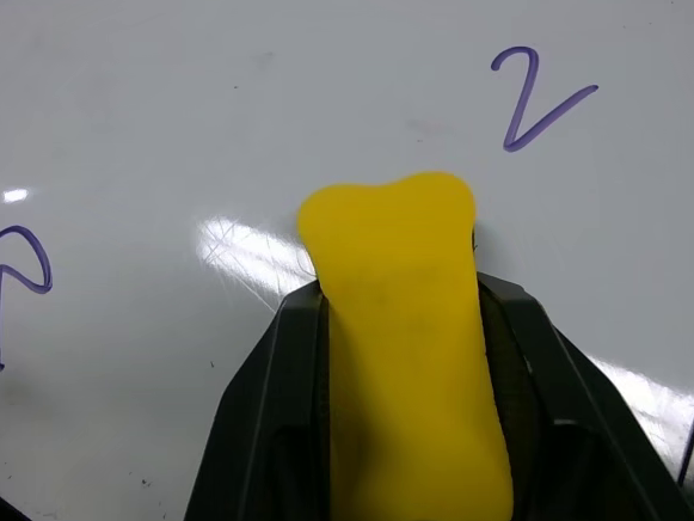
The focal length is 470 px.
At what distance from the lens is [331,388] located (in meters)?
0.09

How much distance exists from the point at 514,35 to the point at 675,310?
0.273 feet

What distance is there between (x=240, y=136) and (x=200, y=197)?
0.02 m

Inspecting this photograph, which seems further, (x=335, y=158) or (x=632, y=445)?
(x=335, y=158)

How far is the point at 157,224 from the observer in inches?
5.29

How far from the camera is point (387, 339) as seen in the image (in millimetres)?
85

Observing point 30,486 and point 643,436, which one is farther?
point 30,486

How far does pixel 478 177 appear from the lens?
120 mm

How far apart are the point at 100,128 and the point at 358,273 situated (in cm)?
11.0

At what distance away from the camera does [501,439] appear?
0.08 meters

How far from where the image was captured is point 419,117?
12.8 centimetres

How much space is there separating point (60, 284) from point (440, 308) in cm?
11.2

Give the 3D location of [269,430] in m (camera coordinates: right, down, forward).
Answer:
(-0.010, 0.022, 0.061)

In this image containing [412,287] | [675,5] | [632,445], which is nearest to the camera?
[632,445]

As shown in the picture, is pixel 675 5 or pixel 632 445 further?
pixel 675 5

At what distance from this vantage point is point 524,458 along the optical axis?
0.07 metres

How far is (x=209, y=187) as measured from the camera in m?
0.13

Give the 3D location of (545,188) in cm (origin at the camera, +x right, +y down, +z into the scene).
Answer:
(4.9, -1.8, 11.4)

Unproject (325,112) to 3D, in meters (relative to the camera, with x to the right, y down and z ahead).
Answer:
(-0.006, -0.042, 0.134)

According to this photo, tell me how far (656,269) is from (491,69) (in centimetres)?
6.7

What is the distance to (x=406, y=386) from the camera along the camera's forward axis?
82 mm

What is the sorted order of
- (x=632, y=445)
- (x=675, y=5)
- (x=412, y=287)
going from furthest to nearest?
(x=675, y=5), (x=412, y=287), (x=632, y=445)
